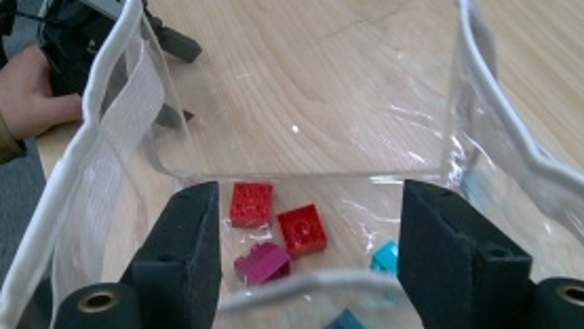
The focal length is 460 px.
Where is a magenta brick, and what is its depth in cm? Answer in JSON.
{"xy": [264, 260], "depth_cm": 32.3}
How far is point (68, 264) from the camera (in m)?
0.205
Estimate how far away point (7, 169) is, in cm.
120.8
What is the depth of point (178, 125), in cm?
41.5
